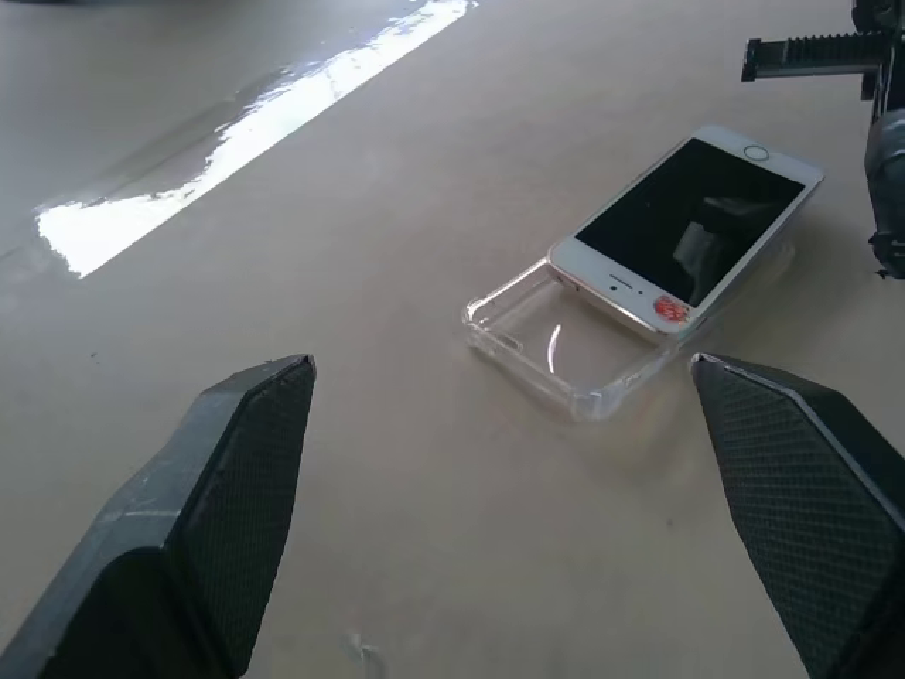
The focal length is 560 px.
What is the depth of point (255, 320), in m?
0.186
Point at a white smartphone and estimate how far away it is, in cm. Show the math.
Location: (658, 255)
Endpoints: (637, 179), (743, 271)
Span in pixels = √((743 − 637)² + (271 − 179)²) = 140 px
Physical span ≈ 5.4 cm
Distance from the camera = focal length × physical span ÷ span in pixels = 560 × 5.4 ÷ 140 = 21.6 cm
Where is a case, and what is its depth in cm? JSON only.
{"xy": [563, 350], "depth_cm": 18.0}
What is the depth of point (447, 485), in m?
0.149
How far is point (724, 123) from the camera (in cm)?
27.0
